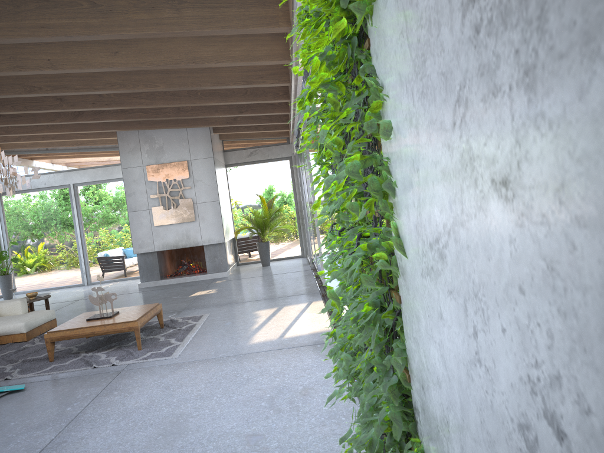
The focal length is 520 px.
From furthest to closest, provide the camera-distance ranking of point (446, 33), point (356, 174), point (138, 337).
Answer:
point (138, 337), point (356, 174), point (446, 33)

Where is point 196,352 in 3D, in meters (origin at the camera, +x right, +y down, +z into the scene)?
(-1.11, 1.32, 5.50)

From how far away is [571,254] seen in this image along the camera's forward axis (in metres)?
0.48

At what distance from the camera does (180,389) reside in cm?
436

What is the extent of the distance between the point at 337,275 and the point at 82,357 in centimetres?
515

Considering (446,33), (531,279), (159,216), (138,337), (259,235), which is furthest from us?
(259,235)

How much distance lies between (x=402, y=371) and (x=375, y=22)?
0.85 metres

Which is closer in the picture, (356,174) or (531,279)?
(531,279)

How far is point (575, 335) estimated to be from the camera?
49 cm

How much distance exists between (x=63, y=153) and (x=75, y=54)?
26.8ft

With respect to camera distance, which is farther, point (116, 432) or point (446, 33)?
point (116, 432)

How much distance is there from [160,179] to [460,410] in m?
11.2

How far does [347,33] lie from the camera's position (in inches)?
55.6

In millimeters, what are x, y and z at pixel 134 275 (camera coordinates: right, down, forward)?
(-4426, 1284, 13798)

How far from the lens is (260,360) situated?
16.1 feet

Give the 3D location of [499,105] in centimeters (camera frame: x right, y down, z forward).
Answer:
(23, -14, 60)

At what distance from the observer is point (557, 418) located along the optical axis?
0.55 meters

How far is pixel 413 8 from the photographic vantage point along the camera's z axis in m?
0.89

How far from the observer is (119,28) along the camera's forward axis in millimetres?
5093

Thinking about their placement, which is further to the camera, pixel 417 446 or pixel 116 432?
pixel 116 432

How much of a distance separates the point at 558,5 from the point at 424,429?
3.41 ft

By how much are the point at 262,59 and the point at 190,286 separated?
585cm

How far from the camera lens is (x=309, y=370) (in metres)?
4.44
